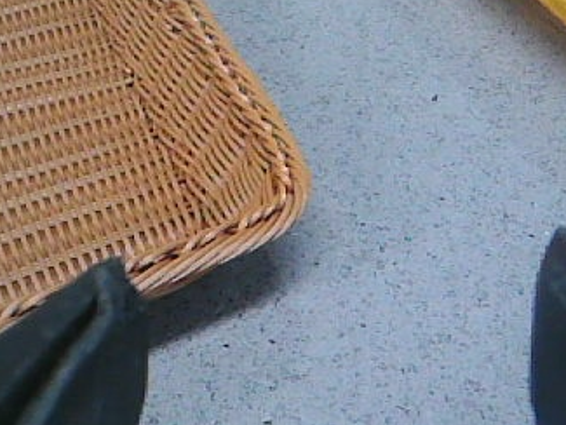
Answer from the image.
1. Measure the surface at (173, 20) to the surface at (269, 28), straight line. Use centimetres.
about 10.2 cm
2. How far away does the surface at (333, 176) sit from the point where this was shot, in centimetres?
about 44.7 cm
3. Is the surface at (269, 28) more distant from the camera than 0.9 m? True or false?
false
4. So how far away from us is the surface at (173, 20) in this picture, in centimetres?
about 44.0 cm
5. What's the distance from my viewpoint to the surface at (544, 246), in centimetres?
about 41.5 cm
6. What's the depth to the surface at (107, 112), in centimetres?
about 45.8 cm
